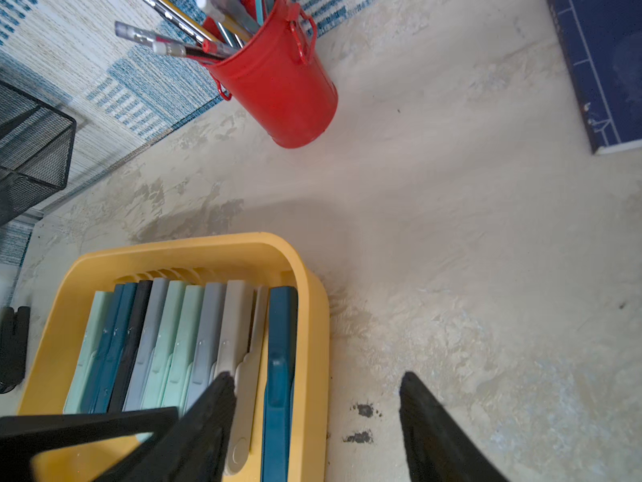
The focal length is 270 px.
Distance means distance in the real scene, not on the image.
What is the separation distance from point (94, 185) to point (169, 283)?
1.352 ft

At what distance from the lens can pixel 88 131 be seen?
0.48m

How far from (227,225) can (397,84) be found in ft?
0.78

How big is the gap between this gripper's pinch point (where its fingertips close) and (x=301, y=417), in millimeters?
85

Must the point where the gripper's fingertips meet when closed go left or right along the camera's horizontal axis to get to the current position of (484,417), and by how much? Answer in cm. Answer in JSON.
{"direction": "right", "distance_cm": 10.4}

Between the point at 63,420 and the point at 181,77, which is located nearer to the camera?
the point at 63,420

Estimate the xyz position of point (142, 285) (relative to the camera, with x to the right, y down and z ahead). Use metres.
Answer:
(-0.204, 0.048, 0.306)

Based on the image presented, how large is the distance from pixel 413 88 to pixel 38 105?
530mm

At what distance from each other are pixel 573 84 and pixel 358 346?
24.3 centimetres

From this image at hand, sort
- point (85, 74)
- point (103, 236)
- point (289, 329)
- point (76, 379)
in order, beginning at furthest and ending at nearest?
1. point (103, 236)
2. point (85, 74)
3. point (76, 379)
4. point (289, 329)

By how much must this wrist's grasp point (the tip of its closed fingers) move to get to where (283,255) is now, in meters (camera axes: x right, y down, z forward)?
(-0.028, -0.040, 0.109)

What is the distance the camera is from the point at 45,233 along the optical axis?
1.918ft

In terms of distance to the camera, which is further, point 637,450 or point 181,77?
point 181,77

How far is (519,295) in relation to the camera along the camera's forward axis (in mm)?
183

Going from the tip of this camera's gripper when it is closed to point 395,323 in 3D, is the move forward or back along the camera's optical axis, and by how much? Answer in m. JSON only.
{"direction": "forward", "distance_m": 0.116}

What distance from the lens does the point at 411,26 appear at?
0.942ft

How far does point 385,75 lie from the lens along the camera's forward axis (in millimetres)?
284

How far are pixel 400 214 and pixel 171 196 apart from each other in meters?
0.34

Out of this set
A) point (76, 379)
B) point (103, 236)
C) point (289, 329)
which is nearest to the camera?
point (289, 329)

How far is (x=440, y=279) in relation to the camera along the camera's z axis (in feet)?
0.68

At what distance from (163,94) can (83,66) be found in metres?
0.10

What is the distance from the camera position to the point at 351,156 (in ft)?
0.90

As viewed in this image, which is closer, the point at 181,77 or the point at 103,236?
the point at 181,77

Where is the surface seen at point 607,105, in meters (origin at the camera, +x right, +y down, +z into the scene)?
(0.192, -0.085, 0.183)

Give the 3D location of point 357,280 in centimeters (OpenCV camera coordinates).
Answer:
(3.2, 3.2, 23.5)

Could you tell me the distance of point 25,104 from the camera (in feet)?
1.30

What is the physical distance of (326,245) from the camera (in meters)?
0.26
